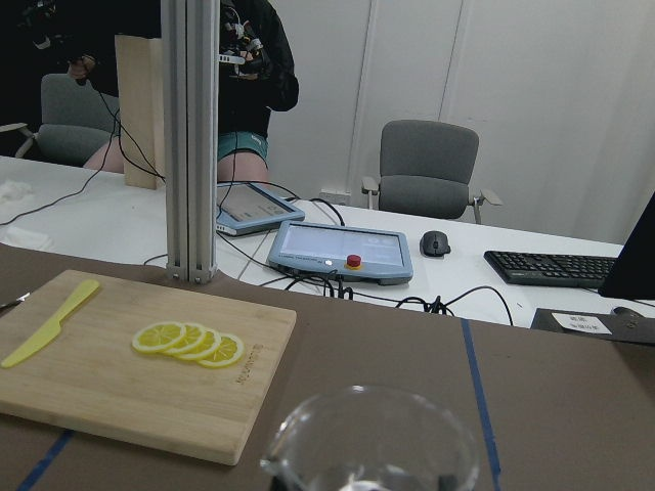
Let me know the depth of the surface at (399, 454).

0.251 meters.

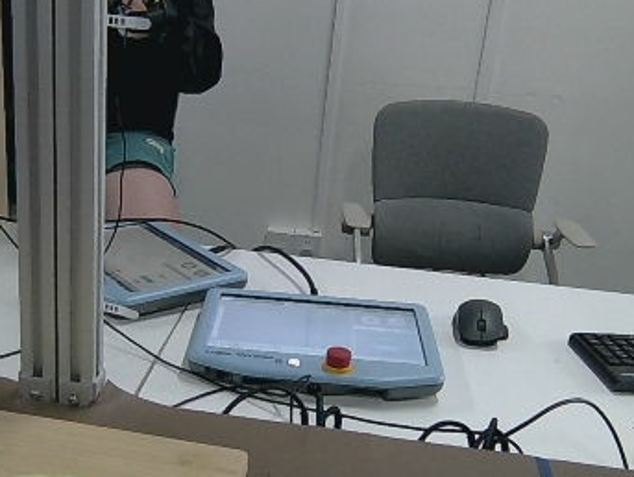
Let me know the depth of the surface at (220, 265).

1.236 meters.

